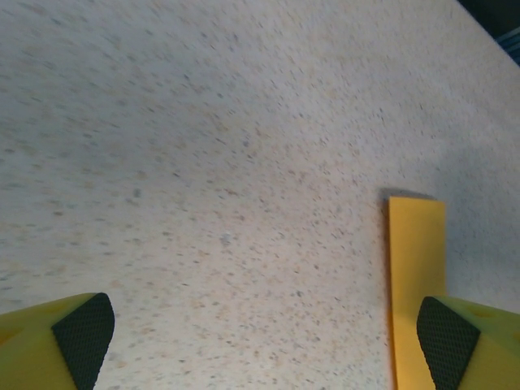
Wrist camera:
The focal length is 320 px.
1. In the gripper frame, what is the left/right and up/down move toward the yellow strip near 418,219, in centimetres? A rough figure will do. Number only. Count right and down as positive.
[15, 9]
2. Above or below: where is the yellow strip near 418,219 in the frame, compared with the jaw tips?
above
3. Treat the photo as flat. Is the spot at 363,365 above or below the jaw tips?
below
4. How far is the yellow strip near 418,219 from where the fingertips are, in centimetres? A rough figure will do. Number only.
27
